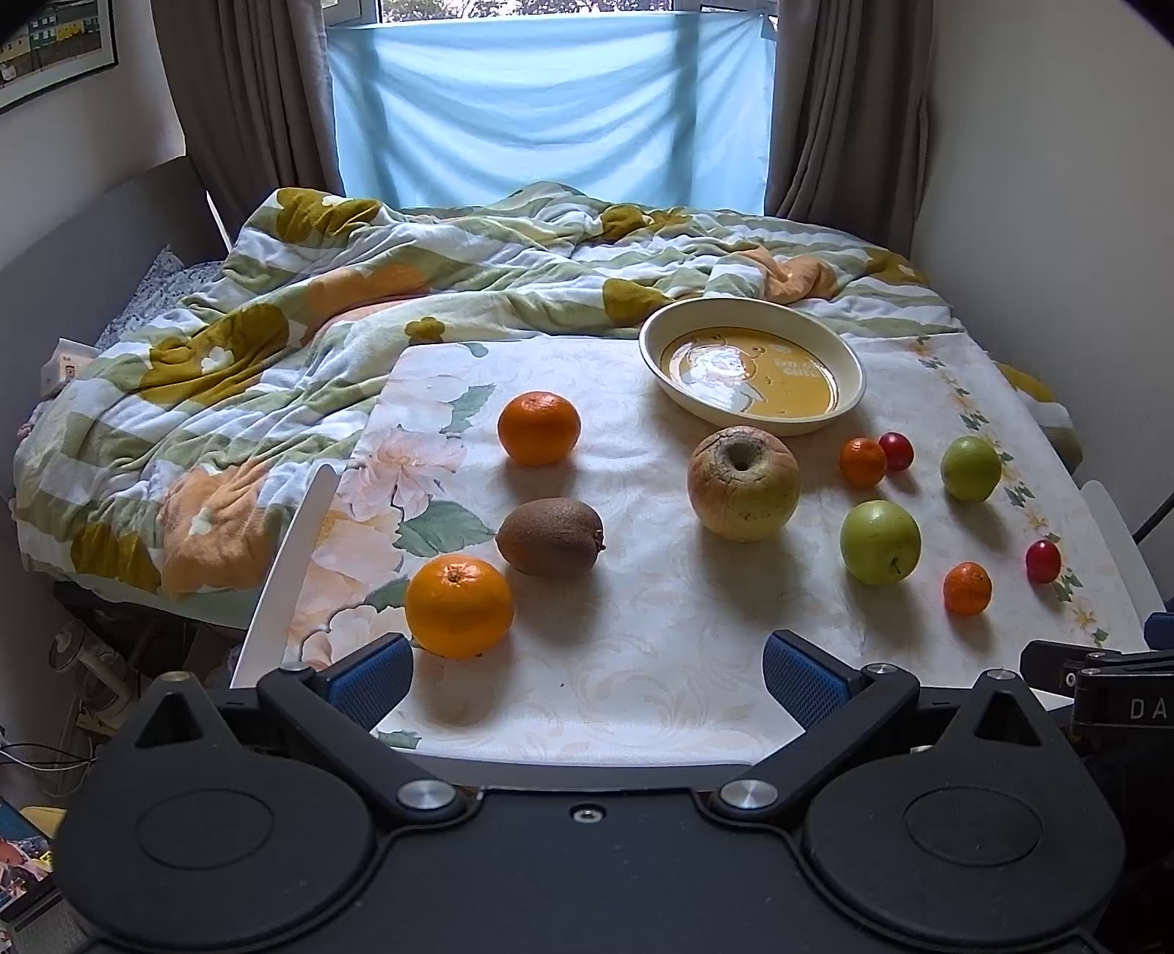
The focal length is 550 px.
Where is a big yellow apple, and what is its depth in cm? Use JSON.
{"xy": [743, 485], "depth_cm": 30.5}
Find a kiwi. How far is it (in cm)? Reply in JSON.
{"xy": [551, 536], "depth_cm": 30.3}
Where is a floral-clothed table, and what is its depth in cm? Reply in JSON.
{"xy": [632, 661], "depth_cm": 29.2}
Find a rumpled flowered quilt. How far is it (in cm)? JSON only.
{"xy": [243, 346], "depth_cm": 84.3}
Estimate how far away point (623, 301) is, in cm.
84.5
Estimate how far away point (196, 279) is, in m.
0.987
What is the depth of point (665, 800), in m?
0.062
